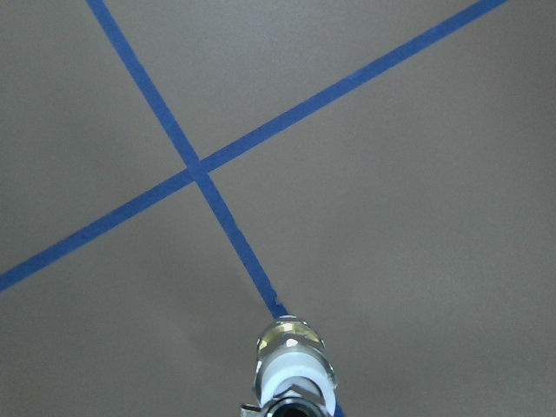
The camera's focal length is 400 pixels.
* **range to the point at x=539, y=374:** 10.8 inches.
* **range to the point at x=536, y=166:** 11.1 inches.
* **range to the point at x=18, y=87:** 10.7 inches.
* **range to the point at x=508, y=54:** 11.2 inches.
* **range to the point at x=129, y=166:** 10.7 inches.
